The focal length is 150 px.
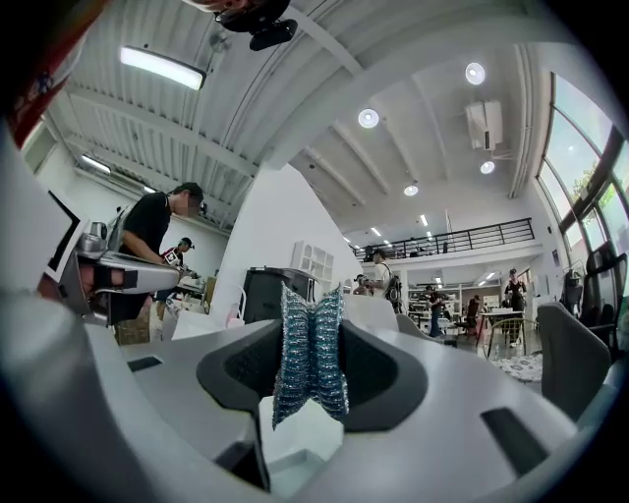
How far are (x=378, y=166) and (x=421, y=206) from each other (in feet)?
8.030

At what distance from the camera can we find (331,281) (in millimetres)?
3378

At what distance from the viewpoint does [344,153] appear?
5147 mm

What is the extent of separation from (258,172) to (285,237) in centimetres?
137.5

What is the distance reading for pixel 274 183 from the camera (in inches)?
70.90

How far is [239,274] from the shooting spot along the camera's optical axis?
1387 mm

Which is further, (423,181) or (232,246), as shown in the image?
(423,181)

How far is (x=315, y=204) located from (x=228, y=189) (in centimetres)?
205.2

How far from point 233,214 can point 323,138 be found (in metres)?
4.221

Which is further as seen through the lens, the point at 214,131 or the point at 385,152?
the point at 385,152

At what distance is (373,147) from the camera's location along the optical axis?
4.692 m

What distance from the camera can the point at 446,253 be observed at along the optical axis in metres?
4.150

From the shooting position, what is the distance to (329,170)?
5.747m

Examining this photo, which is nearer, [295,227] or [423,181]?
[295,227]

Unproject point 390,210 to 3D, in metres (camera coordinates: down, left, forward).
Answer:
(-1.799, -3.538, 6.331)

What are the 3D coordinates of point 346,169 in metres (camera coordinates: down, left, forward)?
(-3.436, -1.380, 5.852)

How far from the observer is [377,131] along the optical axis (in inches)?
159.01
